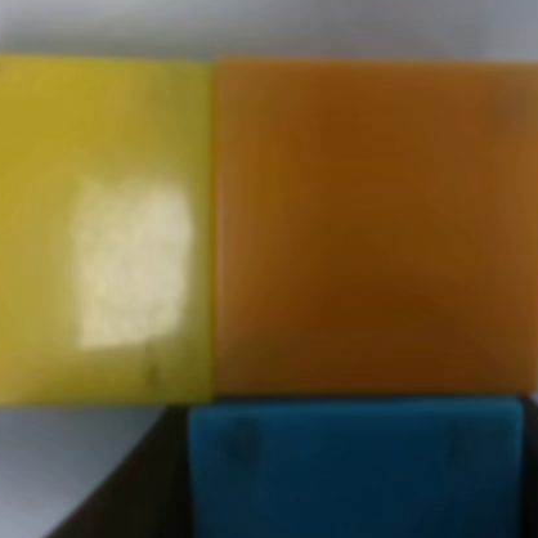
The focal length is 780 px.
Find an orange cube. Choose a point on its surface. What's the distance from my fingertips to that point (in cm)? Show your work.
Where the fingertips would meet: at (329, 430), depth ≈ 12.0 cm
Orange cube: at (382, 189), depth ≈ 9.2 cm
Ahead = object depth − fingertip depth = 9.2 − 12.0 = -2.8 cm
Right of the fingertips ≈ 0.6 cm
Down from the fingertips ≈ -3.5 cm
Distance = √(ahead² + right² + down²) = √((-2.8)² + 0.6² + (-3.5)²) = 4.5 cm
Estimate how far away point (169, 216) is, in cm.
9.3
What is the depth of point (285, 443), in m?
0.094
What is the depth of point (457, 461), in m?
0.096
